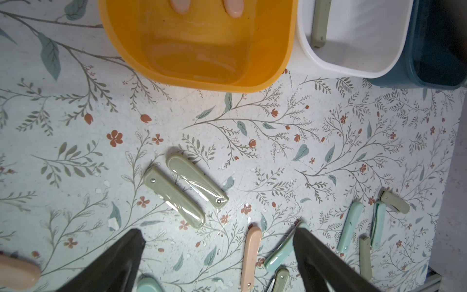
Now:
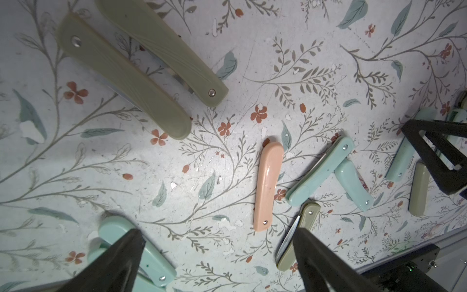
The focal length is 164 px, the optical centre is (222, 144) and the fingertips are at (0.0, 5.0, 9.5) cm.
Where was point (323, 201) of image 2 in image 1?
[292, 267]
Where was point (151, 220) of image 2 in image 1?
[170, 281]
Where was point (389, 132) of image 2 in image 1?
[334, 217]
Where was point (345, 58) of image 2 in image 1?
[298, 176]
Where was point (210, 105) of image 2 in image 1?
[217, 206]
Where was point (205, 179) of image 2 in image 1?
[209, 251]
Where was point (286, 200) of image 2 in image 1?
[264, 266]
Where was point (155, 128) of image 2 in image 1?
[182, 219]
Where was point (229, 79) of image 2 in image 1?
[229, 190]
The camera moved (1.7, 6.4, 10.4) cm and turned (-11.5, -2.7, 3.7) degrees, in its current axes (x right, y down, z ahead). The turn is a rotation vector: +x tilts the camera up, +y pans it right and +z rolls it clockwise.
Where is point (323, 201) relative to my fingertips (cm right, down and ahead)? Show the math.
Match in image 1: (292, 267)
Lens distortion: small
Without the rotation = (292, 267) rotated by (11.5, 2.7, -3.7) degrees = (299, 219)
Parallax in x = 299 - 323 = -24 px
Pixels from centre = 299 - 222 = 77 px
Depth = (focal length * move right - pixels from centre * move ahead) / parallax = (164 * 1.7 - 77 * 10.4) / (-24) = (278.8 - 800.8) / (-24) = -522 / (-24) = 21.8 cm
Right of the camera ~ 13.6 cm
Down from the camera ~ 7.1 cm
From the fingertips = (right, down, depth) - fingertips = (13.6, 7.1, 21.8) - (0.0, 5.0, 9.5) = (13.6, 2.1, 12.3) cm
Would the fingertips close on that exact spot? no
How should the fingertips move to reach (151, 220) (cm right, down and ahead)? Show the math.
Match in image 1: (170, 281)
Lens distortion: small
Without the rotation = (170, 281) rotated by (11.5, 2.7, -3.7) degrees = (191, 234)
Parallax in x = 191 - 151 = 40 px
Pixels from centre = 191 - 222 = -31 px
Depth = (focal length * move right - pixels from centre * move ahead) / parallax = (164 * 1.7 - (-31) * 10.4) / 40 = (278.8 - (-322.4)) / 40 = 601.2 / 40 = 15.0 cm
Right of the camera ~ -6.4 cm
Down from the camera ~ 6.5 cm
From the fingertips = (right, down, depth) - fingertips = (-6.4, 6.5, 15.0) - (0.0, 5.0, 9.5) = (-6.4, 1.5, 5.5) cm
Would the fingertips close on that exact spot? no
